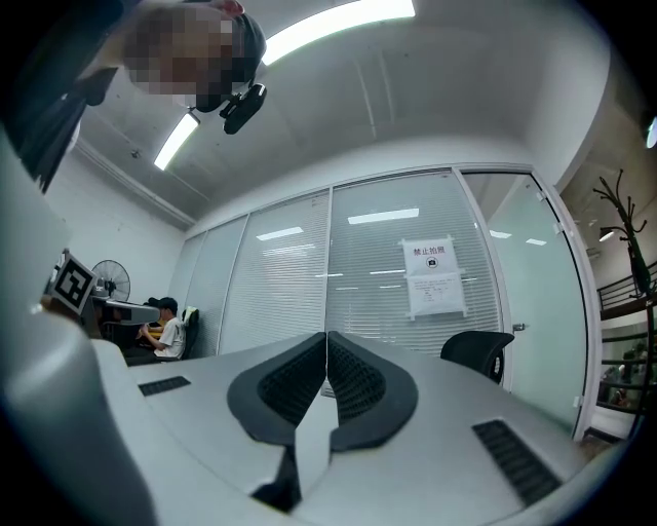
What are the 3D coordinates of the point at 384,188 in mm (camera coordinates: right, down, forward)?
(444, -563, 1143)

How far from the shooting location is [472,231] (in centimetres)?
77.6

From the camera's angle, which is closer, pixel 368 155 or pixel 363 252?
pixel 363 252

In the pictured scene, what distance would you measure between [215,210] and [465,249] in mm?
3254

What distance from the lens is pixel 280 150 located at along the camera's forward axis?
208.0cm

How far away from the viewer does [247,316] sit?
1.177 m

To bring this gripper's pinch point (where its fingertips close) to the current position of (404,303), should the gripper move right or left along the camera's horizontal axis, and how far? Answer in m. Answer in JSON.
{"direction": "right", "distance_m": 0.436}

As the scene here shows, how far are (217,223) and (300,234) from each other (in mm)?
1643

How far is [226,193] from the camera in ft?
7.616

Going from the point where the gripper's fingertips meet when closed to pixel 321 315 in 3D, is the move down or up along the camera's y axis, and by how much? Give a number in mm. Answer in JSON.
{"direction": "down", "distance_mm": 309}

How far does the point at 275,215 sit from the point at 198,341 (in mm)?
1663

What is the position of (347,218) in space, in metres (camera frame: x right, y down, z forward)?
(0.144, -0.312, 1.167)

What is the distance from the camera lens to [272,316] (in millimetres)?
1091

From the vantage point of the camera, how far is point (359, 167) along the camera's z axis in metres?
1.320

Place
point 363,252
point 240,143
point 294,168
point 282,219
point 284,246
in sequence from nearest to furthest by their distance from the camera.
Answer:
1. point 363,252
2. point 284,246
3. point 282,219
4. point 294,168
5. point 240,143

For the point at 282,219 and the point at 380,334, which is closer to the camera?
the point at 380,334

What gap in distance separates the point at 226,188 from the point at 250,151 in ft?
2.768

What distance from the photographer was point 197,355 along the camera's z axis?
1.255 meters

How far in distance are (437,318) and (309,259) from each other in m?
0.918

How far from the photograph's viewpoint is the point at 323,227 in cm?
122.2

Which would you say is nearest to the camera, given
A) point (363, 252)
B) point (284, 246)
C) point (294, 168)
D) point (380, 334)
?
point (380, 334)

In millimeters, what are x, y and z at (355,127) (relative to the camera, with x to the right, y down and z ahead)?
(342, -1666, 1619)

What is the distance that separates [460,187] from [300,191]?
141.8 centimetres

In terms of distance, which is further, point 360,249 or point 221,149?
point 221,149

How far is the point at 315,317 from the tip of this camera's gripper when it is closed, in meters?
0.929

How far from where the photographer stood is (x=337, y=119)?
1646mm

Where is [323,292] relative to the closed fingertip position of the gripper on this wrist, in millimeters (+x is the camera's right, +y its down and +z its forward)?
(-25, 167, 907)
